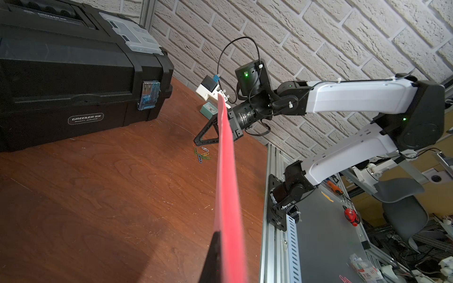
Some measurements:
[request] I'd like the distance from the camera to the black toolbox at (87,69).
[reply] 26.2 cm
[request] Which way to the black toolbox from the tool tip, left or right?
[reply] left
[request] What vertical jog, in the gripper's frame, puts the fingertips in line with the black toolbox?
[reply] up by 7.6 cm
